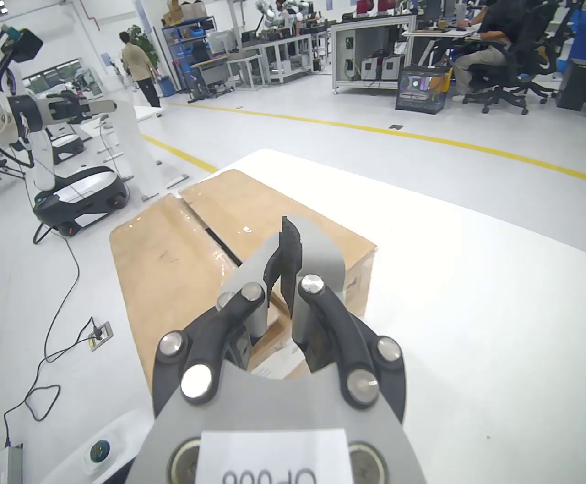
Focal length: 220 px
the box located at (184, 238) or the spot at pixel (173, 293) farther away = The box located at (184, 238)
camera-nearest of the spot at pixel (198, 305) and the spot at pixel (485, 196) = The spot at pixel (198, 305)
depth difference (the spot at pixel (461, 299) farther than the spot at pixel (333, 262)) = 22.7 centimetres
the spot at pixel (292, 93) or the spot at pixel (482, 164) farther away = The spot at pixel (292, 93)
